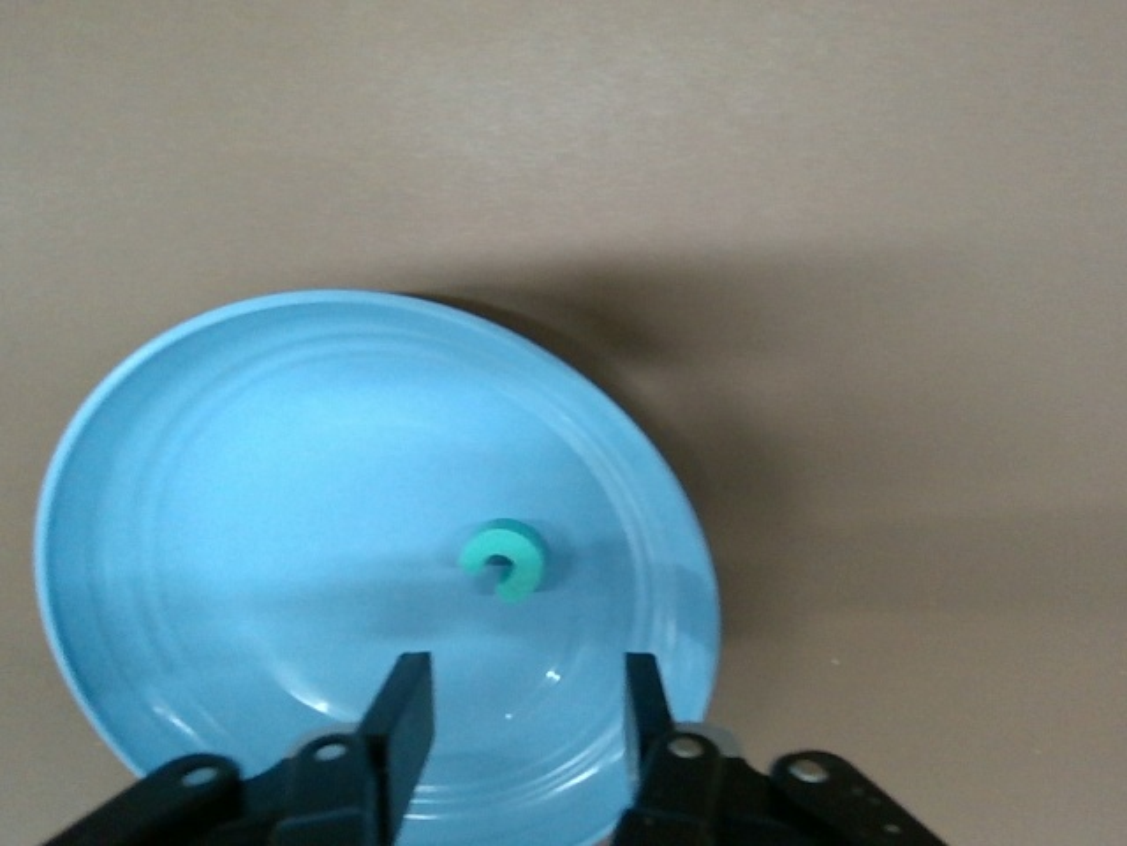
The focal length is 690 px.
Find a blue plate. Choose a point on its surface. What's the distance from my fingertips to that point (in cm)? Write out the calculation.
Where the fingertips would meet: pixel (526, 688), depth ≈ 16.4 cm
Blue plate: pixel (213, 531), depth ≈ 21.0 cm
Forward = object depth − fingertip depth = 21.0 − 16.4 = 4.6 cm
Right of the fingertips ≈ -10.0 cm
Down from the fingertips ≈ -3.1 cm
Straight-line distance = √(forward² + right² + down²) = √(4.6² + (-10.0)² + (-3.1)²) = 11.4 cm
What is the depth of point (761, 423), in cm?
19.7
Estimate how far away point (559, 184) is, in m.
0.18
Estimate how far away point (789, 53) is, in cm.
16.8
